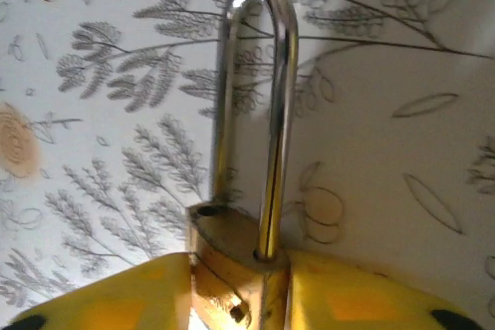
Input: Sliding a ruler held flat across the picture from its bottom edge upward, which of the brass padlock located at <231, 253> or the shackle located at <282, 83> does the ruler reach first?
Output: the brass padlock
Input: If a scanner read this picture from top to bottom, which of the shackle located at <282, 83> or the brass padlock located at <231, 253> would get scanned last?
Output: the brass padlock
